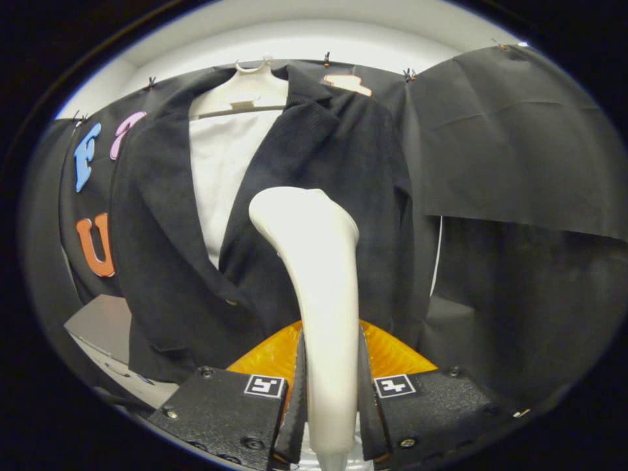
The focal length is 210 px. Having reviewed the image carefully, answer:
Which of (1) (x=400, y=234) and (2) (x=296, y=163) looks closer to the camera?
(2) (x=296, y=163)

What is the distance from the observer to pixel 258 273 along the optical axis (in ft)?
0.64

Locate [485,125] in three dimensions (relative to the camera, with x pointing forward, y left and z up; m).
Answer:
(0.363, -0.484, 0.378)

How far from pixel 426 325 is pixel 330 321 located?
2.733 feet

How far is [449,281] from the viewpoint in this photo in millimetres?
661

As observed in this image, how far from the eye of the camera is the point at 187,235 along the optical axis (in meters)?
0.15

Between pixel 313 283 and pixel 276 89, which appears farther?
pixel 276 89

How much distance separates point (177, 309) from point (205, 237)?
0.316ft

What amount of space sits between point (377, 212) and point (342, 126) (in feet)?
0.39

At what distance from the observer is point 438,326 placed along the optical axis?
2.174 ft

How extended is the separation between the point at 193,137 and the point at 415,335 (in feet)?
3.26

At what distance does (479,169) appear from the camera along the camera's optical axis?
1.422ft

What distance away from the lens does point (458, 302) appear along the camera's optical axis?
615mm

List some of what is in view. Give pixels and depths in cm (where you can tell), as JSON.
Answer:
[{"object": "white shirt", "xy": [223, 170], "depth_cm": 19.4}, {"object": "black cloth", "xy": [519, 144]}, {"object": "dark jacket", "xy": [316, 170], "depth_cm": 20.1}, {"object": "white garment steamer", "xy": [319, 275]}, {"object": "pale hanger", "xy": [250, 85]}, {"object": "thin white cord", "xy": [436, 255]}]

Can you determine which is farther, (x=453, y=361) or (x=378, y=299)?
(x=453, y=361)

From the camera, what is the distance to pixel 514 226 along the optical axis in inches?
14.44

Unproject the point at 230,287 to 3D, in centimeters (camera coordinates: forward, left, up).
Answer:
(17.7, 7.7, -5.4)

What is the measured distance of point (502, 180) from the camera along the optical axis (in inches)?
14.33
